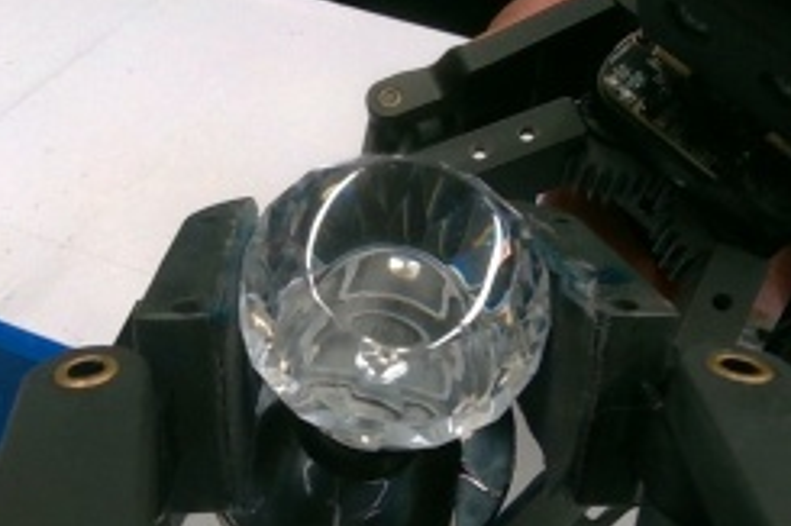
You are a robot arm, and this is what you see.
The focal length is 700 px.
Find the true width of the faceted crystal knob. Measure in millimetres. 36 mm
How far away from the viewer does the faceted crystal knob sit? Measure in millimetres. 81 mm
